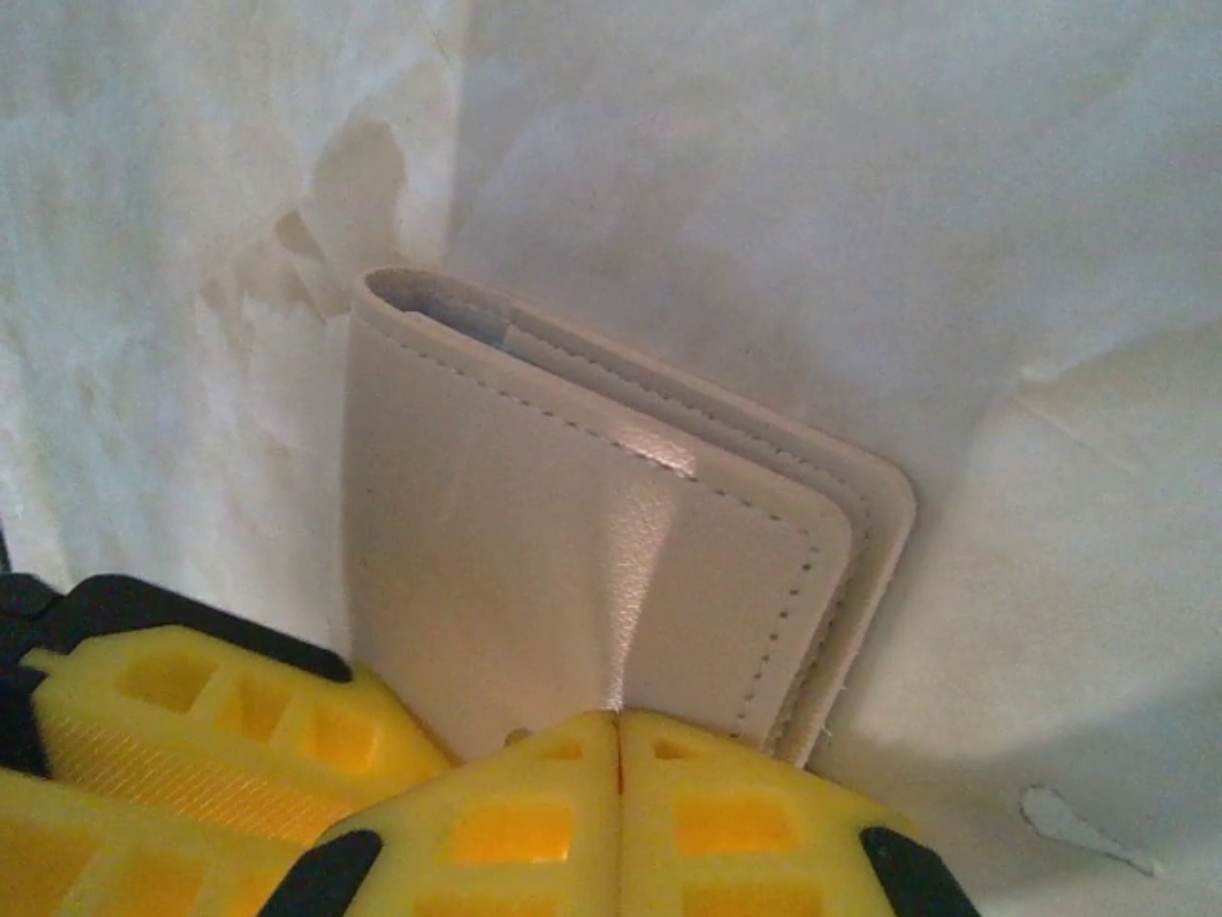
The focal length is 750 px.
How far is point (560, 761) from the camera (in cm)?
7.8
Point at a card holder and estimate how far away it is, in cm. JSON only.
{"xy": [583, 530], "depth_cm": 8.7}
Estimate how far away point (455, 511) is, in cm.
9.6
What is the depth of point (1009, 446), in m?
0.071
